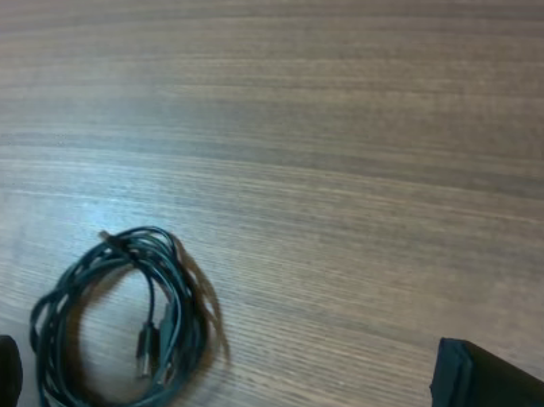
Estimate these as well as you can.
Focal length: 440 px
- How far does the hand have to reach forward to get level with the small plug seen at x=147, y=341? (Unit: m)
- approximately 0.140 metres
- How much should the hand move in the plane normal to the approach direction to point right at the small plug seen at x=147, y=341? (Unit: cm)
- 5.5 centimetres left and 12.3 centimetres down
